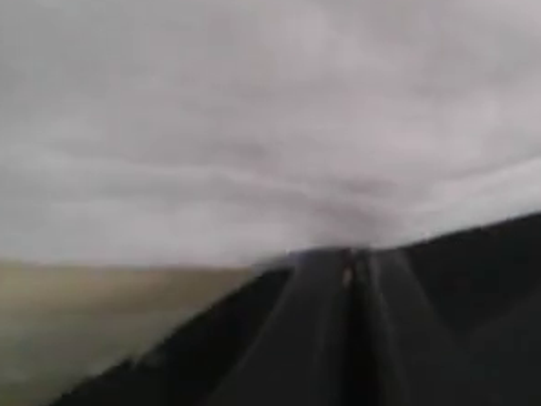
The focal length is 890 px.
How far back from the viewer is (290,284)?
106mm

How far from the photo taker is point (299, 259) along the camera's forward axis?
116 mm

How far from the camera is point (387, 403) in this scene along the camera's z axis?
0.08 metres

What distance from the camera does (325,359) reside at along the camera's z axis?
0.298ft

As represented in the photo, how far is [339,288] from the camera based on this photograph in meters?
0.10

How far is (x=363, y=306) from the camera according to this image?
10.2 cm

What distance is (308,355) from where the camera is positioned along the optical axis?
91 mm

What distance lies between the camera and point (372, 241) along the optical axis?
12.1 cm

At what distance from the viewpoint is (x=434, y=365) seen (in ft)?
0.29
